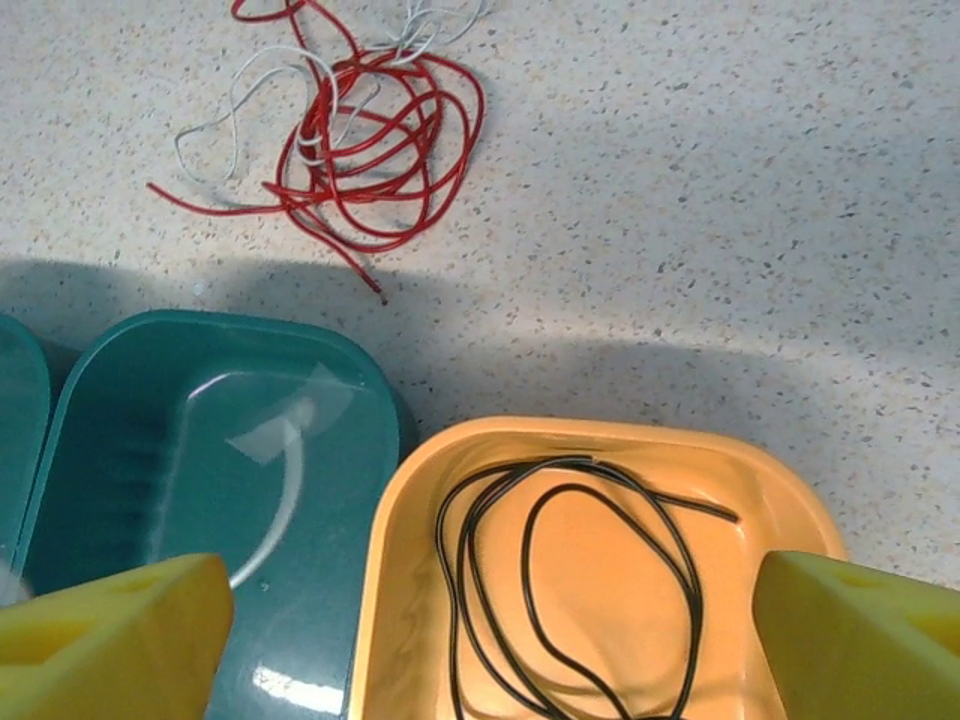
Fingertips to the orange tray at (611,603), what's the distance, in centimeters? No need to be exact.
18 cm
